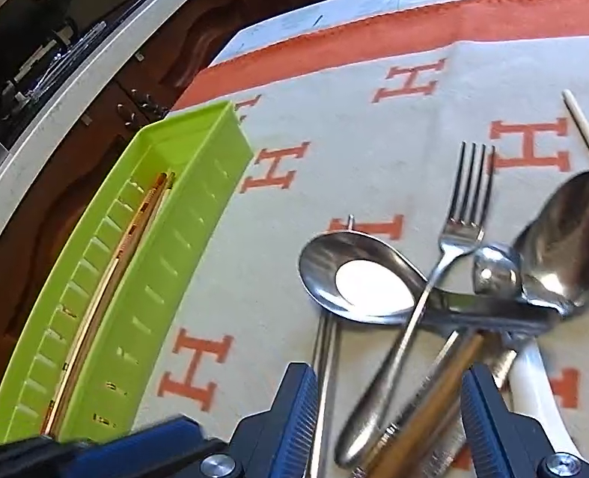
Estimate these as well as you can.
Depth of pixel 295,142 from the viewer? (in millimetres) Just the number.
337
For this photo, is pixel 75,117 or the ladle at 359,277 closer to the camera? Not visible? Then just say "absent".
ladle at 359,277
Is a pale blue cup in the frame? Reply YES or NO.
NO
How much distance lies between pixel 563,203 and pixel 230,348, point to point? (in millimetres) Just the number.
184
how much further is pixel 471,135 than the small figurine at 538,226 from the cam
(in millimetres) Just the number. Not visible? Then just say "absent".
absent
